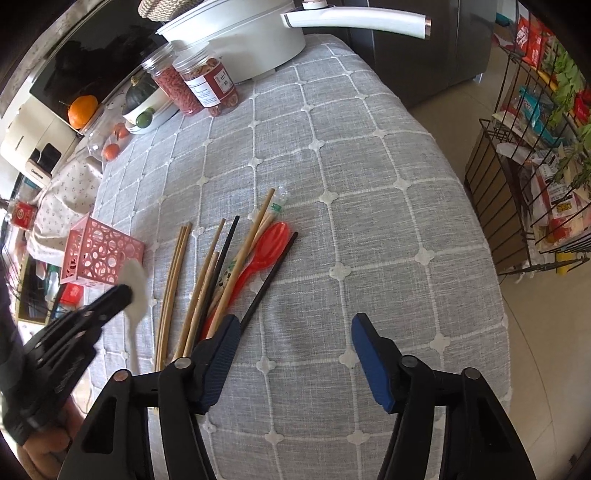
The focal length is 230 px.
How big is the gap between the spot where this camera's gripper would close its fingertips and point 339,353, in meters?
0.06

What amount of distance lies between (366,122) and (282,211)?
141 mm

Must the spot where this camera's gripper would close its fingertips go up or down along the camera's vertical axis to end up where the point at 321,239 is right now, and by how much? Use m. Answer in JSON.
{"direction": "up", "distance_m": 0.054}

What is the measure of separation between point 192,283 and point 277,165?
152 mm

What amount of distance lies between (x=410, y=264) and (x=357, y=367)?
0.09 m

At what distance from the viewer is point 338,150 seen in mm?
212

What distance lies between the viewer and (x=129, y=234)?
27.2 centimetres

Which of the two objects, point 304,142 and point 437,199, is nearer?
point 437,199

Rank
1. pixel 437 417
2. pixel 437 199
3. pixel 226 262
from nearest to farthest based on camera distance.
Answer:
pixel 437 417 → pixel 437 199 → pixel 226 262

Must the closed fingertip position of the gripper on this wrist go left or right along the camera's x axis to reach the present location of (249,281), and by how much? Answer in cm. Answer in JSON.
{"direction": "left", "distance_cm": 4.4}

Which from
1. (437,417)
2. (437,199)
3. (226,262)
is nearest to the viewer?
(437,417)

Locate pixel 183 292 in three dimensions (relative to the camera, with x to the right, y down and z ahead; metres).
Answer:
(-0.120, 0.035, 0.219)

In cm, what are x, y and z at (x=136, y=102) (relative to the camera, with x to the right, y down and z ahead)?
(-30.5, -29.8, 27.1)

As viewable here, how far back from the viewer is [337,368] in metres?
0.16

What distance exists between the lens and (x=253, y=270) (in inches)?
7.72

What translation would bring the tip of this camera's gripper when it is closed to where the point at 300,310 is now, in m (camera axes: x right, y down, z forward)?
(0.001, 0.005, 0.053)

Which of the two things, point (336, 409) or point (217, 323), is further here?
point (217, 323)

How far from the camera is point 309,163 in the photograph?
217 millimetres

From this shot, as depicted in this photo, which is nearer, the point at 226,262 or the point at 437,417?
the point at 437,417

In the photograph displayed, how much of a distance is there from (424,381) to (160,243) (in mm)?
290

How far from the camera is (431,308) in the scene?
5.95 inches

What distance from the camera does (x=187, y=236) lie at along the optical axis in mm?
235

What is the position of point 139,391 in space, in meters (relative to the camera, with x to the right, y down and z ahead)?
(-0.054, 0.045, 0.055)

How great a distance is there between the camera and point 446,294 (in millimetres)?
150

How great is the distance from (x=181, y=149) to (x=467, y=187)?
62.5 centimetres

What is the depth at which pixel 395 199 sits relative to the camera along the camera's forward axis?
0.601 ft

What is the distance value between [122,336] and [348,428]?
0.30 meters
